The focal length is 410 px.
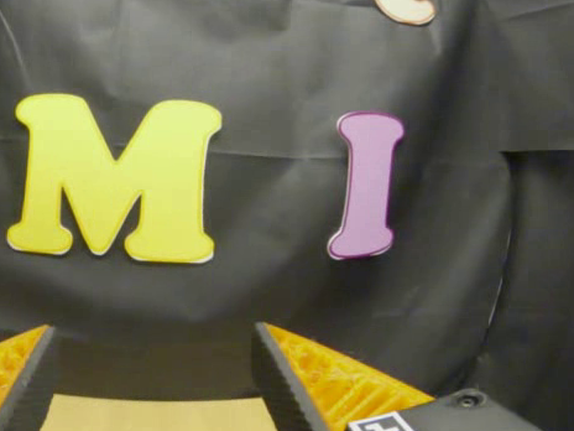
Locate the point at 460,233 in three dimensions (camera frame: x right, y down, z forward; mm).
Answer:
(461, 64, 983)

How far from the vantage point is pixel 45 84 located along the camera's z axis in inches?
24.03

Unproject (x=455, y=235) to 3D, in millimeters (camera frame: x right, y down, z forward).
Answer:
(443, 69, 976)

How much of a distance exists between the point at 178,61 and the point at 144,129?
18.5 centimetres

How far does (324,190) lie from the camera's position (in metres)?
0.820

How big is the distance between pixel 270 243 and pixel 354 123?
355 mm

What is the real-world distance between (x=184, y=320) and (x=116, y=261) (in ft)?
0.577

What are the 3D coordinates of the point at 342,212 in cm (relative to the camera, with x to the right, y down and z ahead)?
(11.7, -0.5, 83.9)

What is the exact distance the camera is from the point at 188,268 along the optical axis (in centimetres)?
71.1

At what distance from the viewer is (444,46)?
1.020m

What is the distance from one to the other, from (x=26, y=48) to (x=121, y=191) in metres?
0.385

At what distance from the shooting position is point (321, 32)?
2.870 feet

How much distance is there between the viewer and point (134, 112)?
68.3cm

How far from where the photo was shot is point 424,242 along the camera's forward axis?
937 millimetres

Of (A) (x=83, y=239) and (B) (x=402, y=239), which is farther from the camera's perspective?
(B) (x=402, y=239)

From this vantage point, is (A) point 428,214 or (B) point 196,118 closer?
(B) point 196,118

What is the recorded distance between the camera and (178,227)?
27.40 inches

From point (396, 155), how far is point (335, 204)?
8.77 inches

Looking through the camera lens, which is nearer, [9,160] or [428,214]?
[9,160]

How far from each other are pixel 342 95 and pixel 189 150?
1.282 ft

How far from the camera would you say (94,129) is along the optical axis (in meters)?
0.644
